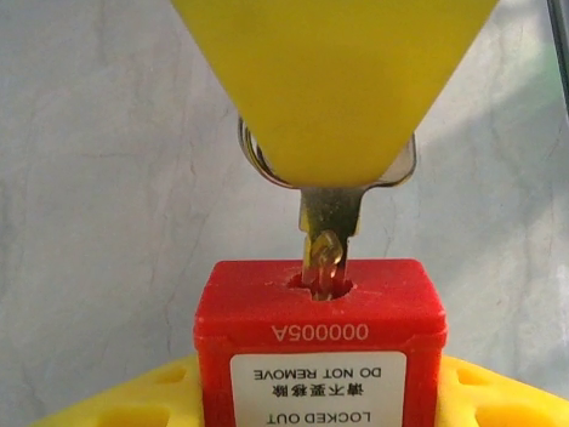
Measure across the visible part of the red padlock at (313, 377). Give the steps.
Physical span ≈ 3.5 cm
Edge pixels: (202, 377), (437, 377)
Apparent span = 437 - 202 = 235 px
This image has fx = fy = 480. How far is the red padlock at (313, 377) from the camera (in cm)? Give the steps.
Distance from the camera = focal length * physical span / apparent span = 480 * 3.5 / 235 = 7.1 cm
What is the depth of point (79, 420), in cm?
6.7
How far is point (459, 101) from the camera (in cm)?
31.3
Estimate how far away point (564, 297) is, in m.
0.255
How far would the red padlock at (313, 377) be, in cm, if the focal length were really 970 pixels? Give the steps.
Distance from the camera = focal length * physical span / apparent span = 970 * 3.5 / 235 = 14.4 cm
